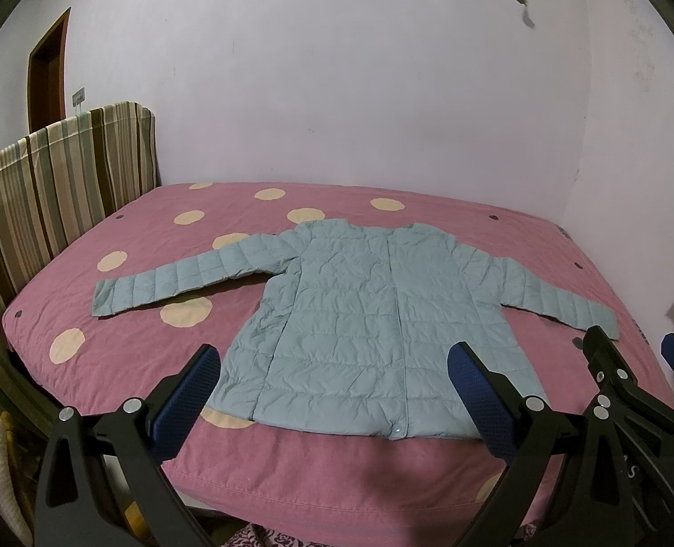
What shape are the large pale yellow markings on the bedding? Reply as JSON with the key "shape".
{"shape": "round"}
When you look at this picture and think about how far things are from the camera, which would you say is nearer, the pale teal quilted jacket seen at 356,312 or the pink cover seen at 343,476? Use a full sentence.
In the depth comparison of the pale teal quilted jacket seen at 356,312 and the pink cover seen at 343,476, the closer one is the pink cover.
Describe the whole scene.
A pale blue-green quilted jacket lies flat with its sleeves spread out on a bed with a pink, spotted cover. A striped headboard stands at the left, and plain pale walls are behind. Dark robot grippers with blue pads reach in from the bottom of the view.
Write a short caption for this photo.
Quilted jacket spread on a bed
